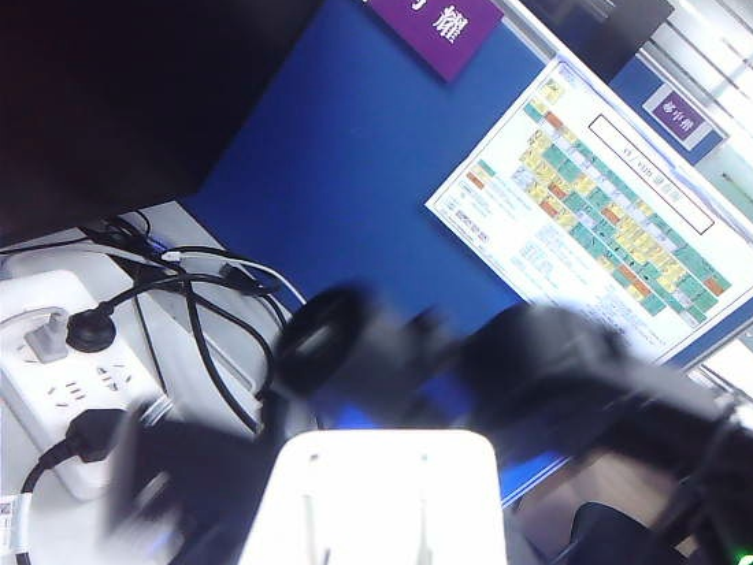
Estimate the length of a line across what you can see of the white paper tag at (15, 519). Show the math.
True span ≈ 3.5 cm
Opposite edges: (15, 495), (15, 553)
Apparent span = 553 - 495 = 58 px
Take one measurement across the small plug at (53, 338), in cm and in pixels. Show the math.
True span ≈ 2.9 cm
Opposite edges: (34, 352), (66, 330)
Apparent span = √((66 - 34)² + (352 - 330)²) = 39 px
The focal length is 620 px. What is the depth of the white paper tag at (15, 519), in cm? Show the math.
Depth = focal length × true span / apparent span = 620 × 3.5 / 58 = 37.4 cm
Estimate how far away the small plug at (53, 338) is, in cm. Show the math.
Depth = focal length × true span / apparent span = 620 × 2.9 / 39 = 46.1 cm
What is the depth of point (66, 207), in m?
0.40
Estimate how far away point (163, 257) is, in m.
0.70
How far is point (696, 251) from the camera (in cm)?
60.5
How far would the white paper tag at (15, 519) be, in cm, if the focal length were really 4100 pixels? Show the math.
Depth = focal length × true span / apparent span = 4100 × 3.5 / 58 = 247.4 cm
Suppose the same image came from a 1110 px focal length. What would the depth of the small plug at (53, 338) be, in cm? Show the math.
Depth = focal length × true span / apparent span = 1110 × 2.9 / 39 = 82.5 cm
